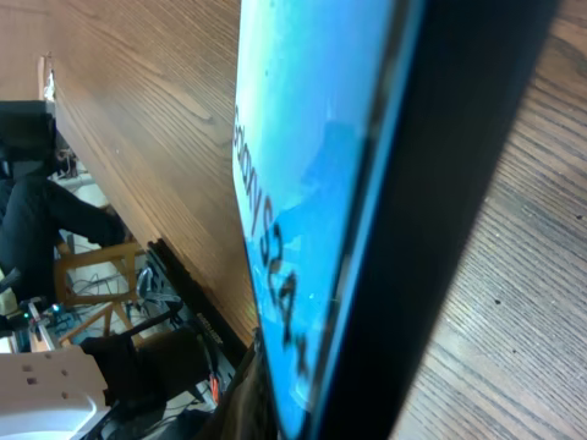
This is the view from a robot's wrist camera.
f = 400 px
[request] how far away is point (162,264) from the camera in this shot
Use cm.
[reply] around 48.2 cm
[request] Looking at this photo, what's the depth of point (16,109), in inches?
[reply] around 131.0 in
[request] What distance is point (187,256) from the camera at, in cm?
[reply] around 47.4 cm
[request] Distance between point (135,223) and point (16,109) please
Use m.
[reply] around 3.593 m
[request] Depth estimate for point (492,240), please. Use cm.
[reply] around 21.1 cm
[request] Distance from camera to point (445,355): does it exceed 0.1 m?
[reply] yes
